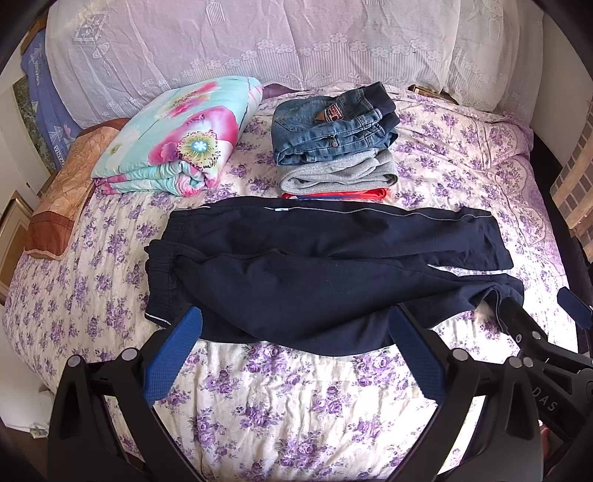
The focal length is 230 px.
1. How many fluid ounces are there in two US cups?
16 fluid ounces
2. Which is closer: the spot at pixel 207,421, the folded flowered quilt at 174,137? Answer in JSON.
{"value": "spot at pixel 207,421"}
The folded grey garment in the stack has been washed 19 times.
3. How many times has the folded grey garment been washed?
19 times
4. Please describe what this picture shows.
The picture shows a bed with a patterned sheet, on which a pair of dark trousers is laid out near a stack of folded clothes, a folded floral quilt and a pillow, with robotic gripper arms in the foreground.
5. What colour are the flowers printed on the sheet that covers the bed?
The flowers printed on the sheet are purple.
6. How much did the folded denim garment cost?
The price of the denim garment cannot be determined from the photo.
